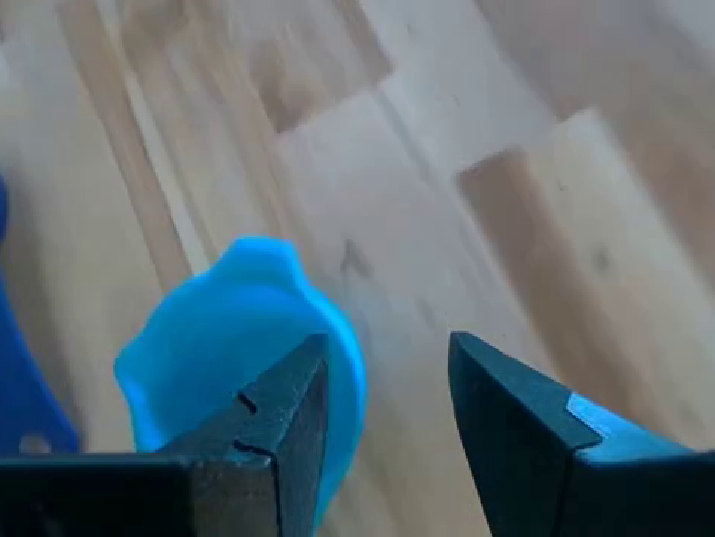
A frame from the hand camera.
[request] For this image, determine the depth of point (124, 230).
[reply] approx. 16.6 centimeters
[request] What is the distance between the camera and point (291, 126)?
[reply] approx. 15.9 centimeters
[request] Estimate the real-world distance between point (124, 230) and point (107, 355).
[reply] approx. 4.3 centimeters
[request] How far off is point (291, 126) from point (511, 172)?
[reply] approx. 7.2 centimeters
[request] How far into the scene is point (376, 206), counting from the camera?
[reply] approx. 14.9 centimeters
[request] Please estimate how far point (374, 197) lies from point (376, 206).
[reply] approx. 0.3 centimeters
